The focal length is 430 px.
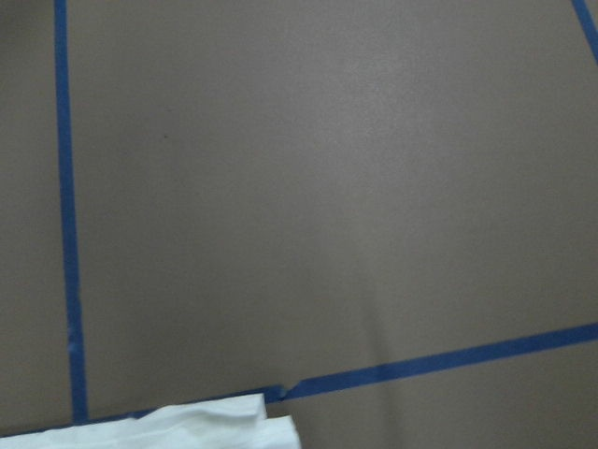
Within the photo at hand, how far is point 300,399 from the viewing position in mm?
263

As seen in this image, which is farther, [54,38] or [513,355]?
[54,38]

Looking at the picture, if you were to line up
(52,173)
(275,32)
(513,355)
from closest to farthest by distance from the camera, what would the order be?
(513,355) < (52,173) < (275,32)

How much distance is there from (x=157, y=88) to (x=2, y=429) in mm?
249

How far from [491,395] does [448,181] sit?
0.138 metres

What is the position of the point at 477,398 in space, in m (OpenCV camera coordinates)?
(0.107, 0.105, 0.259)

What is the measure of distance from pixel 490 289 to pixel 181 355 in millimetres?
201

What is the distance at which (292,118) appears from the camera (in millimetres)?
315

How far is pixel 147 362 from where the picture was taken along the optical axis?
0.272m

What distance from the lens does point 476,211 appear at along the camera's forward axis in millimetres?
291

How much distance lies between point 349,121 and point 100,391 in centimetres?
24.4

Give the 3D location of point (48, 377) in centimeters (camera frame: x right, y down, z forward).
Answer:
(-15.9, 9.8, 27.2)

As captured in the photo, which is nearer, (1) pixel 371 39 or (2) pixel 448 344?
(2) pixel 448 344

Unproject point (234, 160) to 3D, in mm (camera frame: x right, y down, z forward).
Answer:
(-46, -45, 308)

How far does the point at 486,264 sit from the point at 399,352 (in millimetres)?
81

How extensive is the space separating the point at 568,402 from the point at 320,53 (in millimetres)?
286

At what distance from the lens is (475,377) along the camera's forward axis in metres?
0.263

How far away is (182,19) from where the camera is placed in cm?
34.1

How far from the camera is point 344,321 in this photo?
0.274m

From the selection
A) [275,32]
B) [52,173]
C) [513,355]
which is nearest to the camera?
[513,355]

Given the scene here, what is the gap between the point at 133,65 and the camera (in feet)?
1.088

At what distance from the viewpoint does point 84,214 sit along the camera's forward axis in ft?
0.989

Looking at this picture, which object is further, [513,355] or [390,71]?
[390,71]
